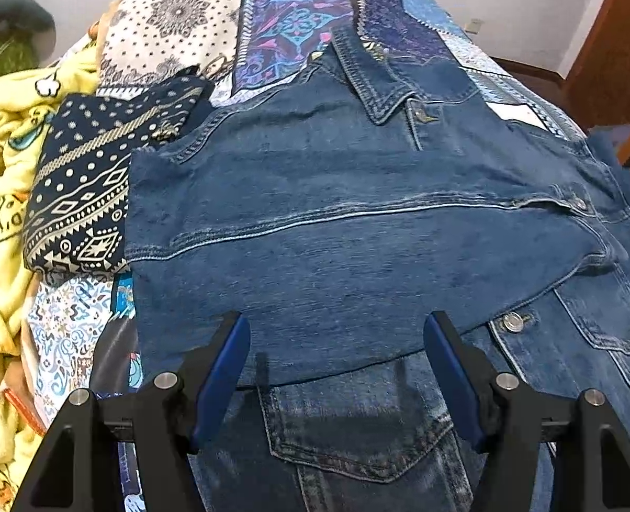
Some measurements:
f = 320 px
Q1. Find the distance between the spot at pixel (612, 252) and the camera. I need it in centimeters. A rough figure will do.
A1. I'd say 22 centimeters.

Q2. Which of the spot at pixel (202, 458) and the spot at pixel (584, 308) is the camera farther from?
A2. The spot at pixel (584, 308) is the more distant one.

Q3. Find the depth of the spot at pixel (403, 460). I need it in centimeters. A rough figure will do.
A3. 13 centimeters from the camera.

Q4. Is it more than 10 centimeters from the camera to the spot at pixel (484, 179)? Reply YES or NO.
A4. YES

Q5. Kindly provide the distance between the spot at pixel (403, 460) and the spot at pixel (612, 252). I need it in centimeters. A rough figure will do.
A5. About 29 centimeters apart.

